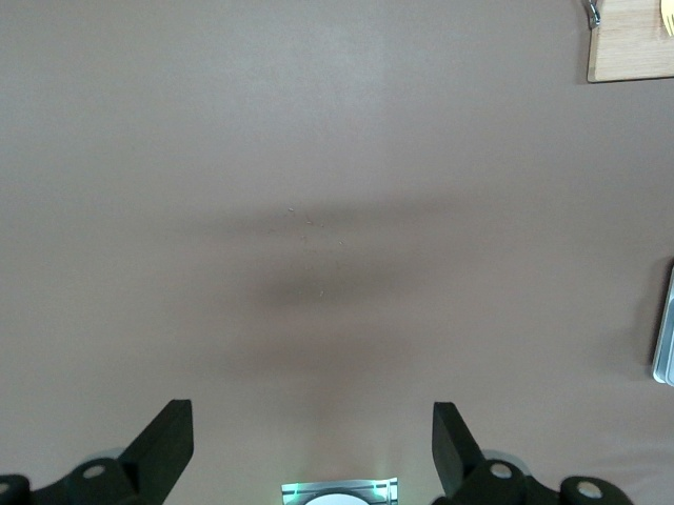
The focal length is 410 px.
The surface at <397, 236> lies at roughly 55.6 centimeters from the camera.
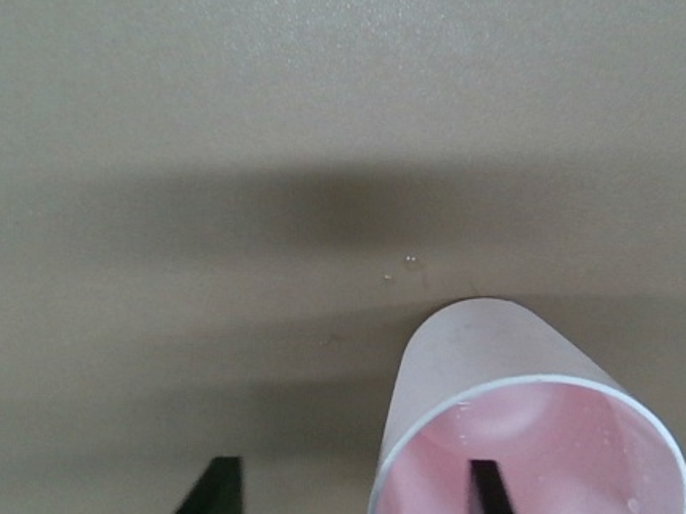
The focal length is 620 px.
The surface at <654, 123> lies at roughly 19.6 centimeters from the camera.
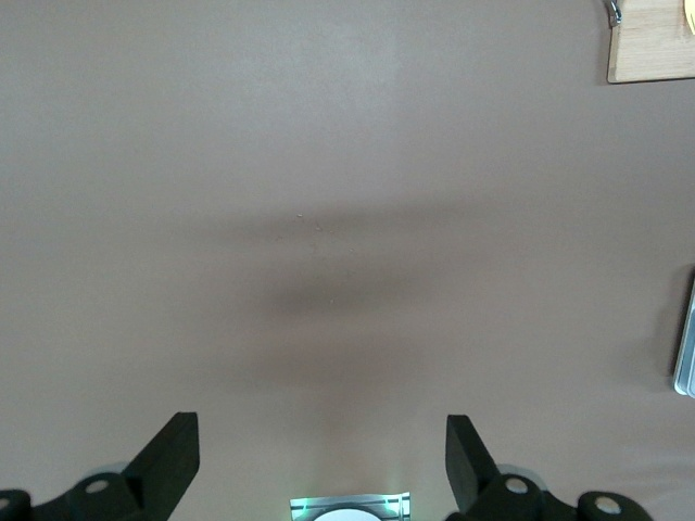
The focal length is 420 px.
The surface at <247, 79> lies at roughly 48.6 centimeters from the camera.
